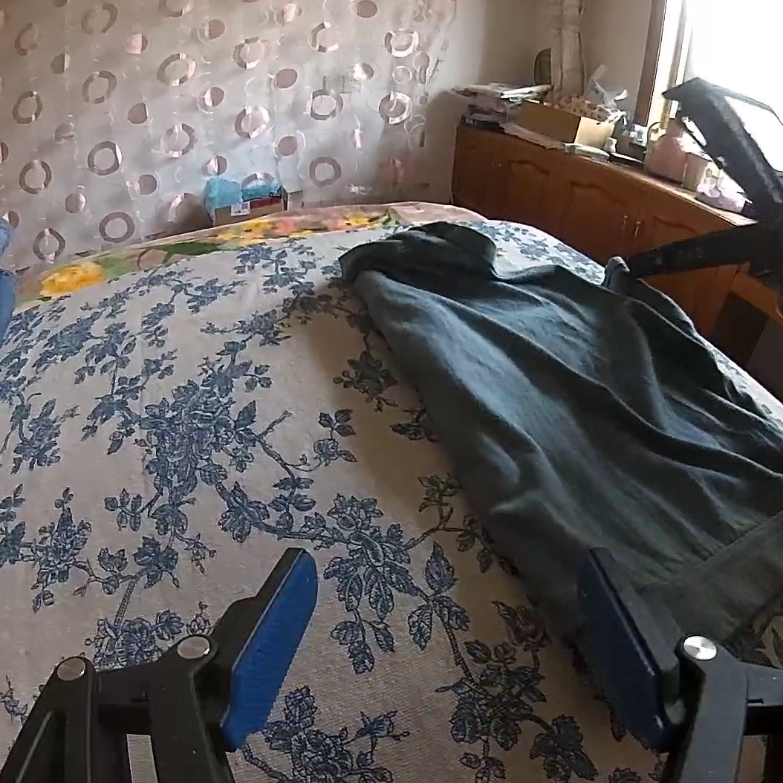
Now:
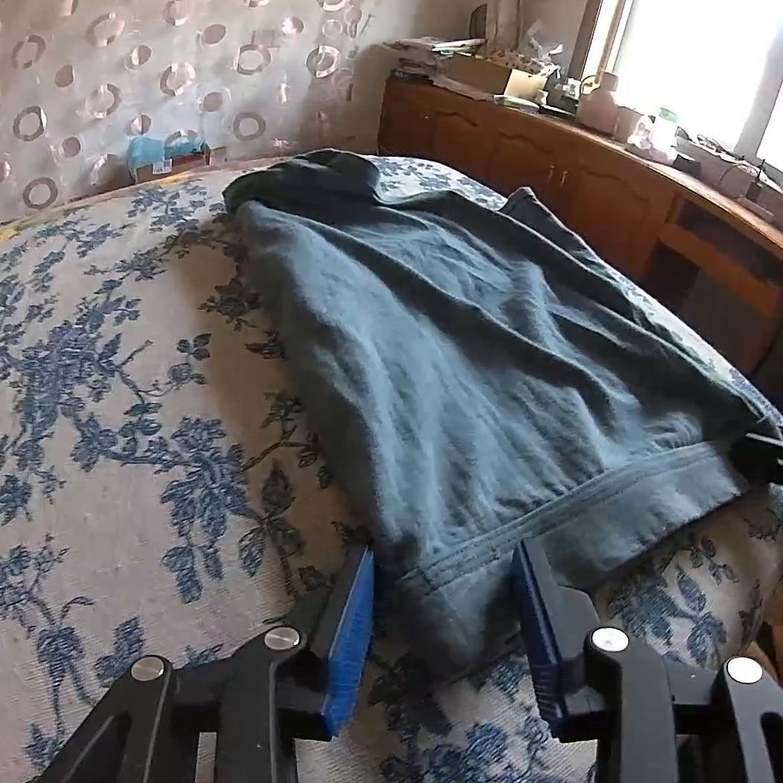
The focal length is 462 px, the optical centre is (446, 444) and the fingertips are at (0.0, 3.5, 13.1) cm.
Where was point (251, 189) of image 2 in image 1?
[370, 259]
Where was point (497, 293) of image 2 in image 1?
[614, 371]
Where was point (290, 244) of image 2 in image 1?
[428, 322]
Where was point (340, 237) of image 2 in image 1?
[470, 314]
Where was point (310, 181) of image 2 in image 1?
[428, 254]
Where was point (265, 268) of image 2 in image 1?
[407, 346]
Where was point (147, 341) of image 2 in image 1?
[285, 412]
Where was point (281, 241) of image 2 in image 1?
[417, 318]
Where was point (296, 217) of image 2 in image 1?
[422, 291]
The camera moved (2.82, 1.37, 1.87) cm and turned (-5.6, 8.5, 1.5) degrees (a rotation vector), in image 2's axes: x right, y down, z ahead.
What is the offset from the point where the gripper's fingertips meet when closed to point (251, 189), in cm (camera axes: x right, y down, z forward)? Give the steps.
Same point in image 1: (370, 259)
Lens distortion: too large to triangulate
Depth by eye ≈ 23.7 cm
Right of the camera ≈ -12.2 cm
Down from the camera ≈ -15.9 cm
Offset = (right, down, depth) - fingertips = (-12.2, -15.9, 23.7) - (0.0, 3.5, 13.1) = (-12.2, -19.4, 10.6) cm
Between the fingers? no
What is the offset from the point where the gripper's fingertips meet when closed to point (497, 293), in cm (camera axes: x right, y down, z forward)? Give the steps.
Same point in image 1: (614, 371)
Lens distortion: too large to triangulate
Depth by eye ≈ 22.1 cm
Right of the camera ≈ 2.5 cm
Down from the camera ≈ -7.5 cm
Offset = (right, down, depth) - fingertips = (2.5, -7.5, 22.1) - (0.0, 3.5, 13.1) = (2.5, -11.0, 9.0) cm
Between the fingers? no
